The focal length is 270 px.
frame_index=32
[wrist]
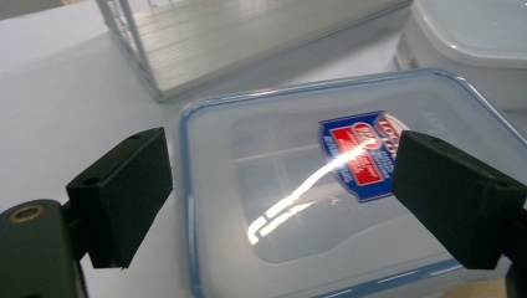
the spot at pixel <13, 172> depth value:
0.208 m
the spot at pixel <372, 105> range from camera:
0.164 m
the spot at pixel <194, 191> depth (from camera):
0.131 m
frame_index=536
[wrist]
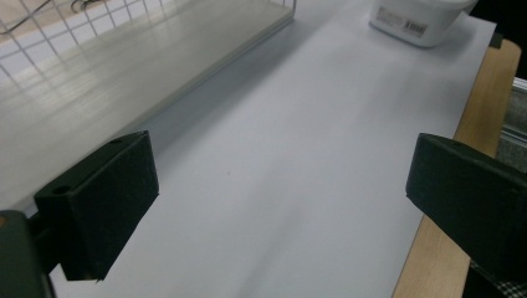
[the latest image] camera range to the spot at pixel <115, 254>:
0.070 m
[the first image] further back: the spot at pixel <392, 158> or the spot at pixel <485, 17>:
the spot at pixel <485, 17>
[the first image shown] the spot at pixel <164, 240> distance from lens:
0.180 m
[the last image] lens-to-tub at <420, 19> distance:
0.338 m
